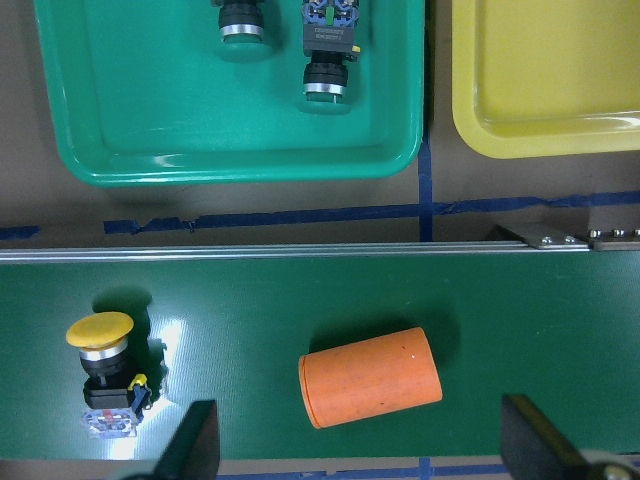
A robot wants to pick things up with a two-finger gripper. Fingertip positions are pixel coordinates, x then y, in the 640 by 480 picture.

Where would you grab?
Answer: [[78, 377], [167, 384]]

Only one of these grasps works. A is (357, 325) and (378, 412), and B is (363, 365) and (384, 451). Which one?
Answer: A

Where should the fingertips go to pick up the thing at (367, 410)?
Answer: [[344, 316], [372, 424]]

